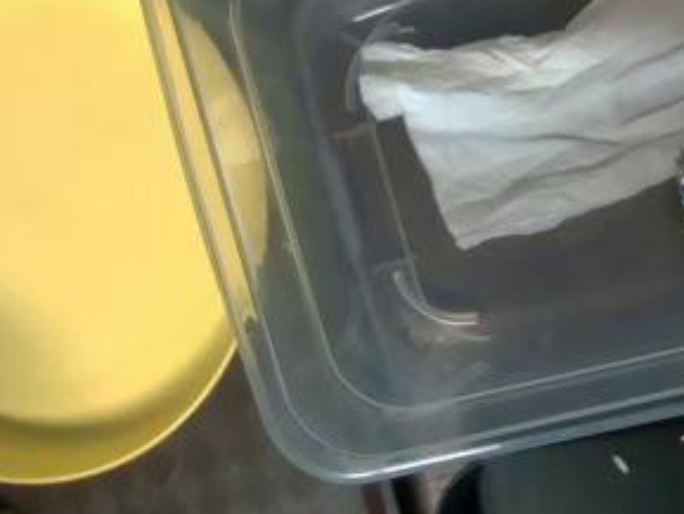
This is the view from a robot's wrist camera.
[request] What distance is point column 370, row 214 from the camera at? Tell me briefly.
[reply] About 25.4 cm.
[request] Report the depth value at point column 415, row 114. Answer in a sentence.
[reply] Its depth is about 23.1 cm.
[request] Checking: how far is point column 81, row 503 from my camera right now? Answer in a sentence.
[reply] It's 29.0 cm away.
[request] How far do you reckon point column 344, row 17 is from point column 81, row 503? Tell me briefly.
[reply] Best guess: 19.9 cm.
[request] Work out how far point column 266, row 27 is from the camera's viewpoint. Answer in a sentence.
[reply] It's roughly 25.0 cm from the lens.
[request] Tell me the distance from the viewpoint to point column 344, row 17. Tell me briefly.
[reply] Looks like 25.5 cm.
